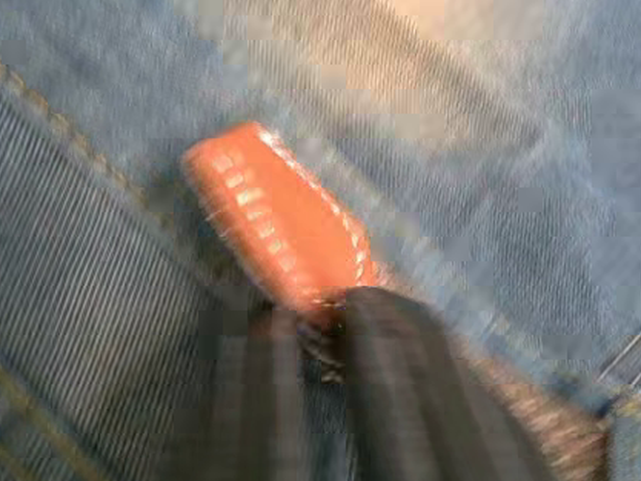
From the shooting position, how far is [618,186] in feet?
0.486

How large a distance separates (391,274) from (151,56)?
0.064m

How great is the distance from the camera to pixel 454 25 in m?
0.150

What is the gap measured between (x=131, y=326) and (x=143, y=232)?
17mm

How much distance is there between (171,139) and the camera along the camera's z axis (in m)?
0.113

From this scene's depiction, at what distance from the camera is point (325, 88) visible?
131 mm

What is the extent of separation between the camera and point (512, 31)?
0.156 meters

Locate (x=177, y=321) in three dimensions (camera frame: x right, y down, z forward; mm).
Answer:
(-24, 14, 101)

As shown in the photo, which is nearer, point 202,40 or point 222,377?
point 222,377

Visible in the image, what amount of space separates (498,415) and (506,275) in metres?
0.065

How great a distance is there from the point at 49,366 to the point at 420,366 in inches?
2.26

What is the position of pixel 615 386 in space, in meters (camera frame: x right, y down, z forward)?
(0.060, 0.030, 0.122)

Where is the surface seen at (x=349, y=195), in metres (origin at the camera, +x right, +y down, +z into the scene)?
(0.006, -0.009, 0.123)

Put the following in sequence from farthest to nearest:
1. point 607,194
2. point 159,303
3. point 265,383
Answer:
point 607,194 > point 159,303 > point 265,383

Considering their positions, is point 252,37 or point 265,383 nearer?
point 265,383

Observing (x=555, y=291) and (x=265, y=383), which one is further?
(x=555, y=291)

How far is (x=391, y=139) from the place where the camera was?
132mm

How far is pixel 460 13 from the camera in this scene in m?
0.152

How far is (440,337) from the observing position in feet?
0.256

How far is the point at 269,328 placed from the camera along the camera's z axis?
0.079m

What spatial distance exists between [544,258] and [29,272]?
0.335ft

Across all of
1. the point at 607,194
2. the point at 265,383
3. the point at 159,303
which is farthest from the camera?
the point at 607,194

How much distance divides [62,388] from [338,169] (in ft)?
0.220
